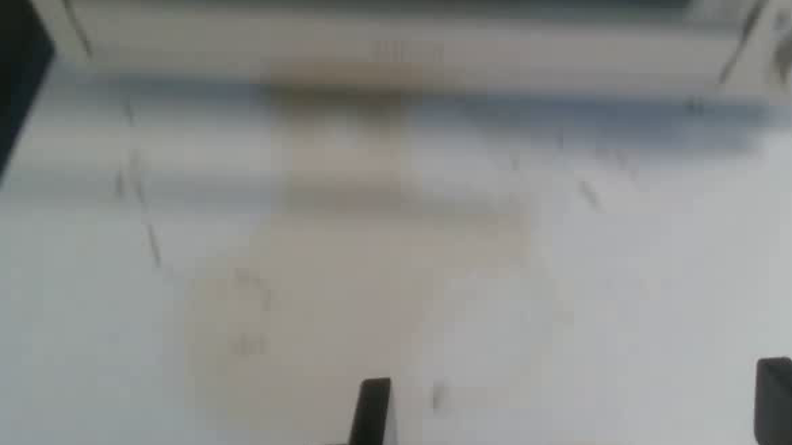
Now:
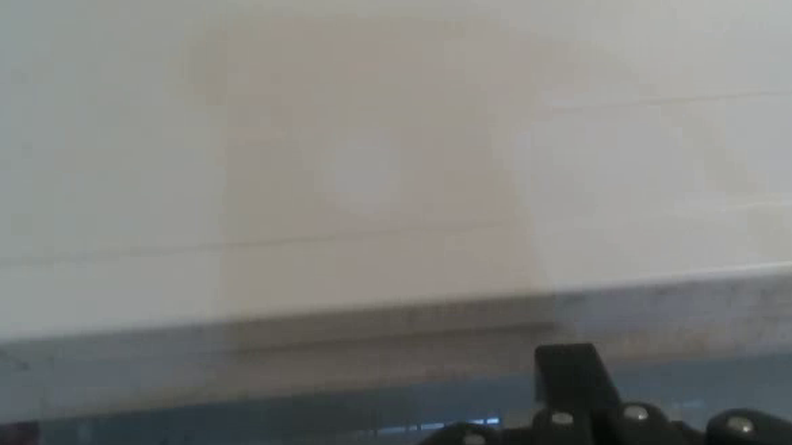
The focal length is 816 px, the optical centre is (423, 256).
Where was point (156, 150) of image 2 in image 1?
out of view
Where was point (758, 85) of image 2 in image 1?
out of view
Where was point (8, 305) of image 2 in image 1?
out of view
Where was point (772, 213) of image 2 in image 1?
out of view
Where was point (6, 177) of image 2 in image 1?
out of view
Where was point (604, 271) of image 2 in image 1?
out of view
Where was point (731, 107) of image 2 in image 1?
out of view
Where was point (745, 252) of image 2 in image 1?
out of view
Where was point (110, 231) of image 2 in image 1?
out of view
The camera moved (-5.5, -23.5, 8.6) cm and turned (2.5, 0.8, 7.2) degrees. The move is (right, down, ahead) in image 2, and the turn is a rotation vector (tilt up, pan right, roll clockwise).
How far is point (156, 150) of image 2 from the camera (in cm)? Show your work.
In image 1: out of view, so can't triangulate
Depth ≈ 21.5 cm
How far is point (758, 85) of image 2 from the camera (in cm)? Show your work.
In image 1: out of view, so can't triangulate
Depth ≈ 22.3 cm
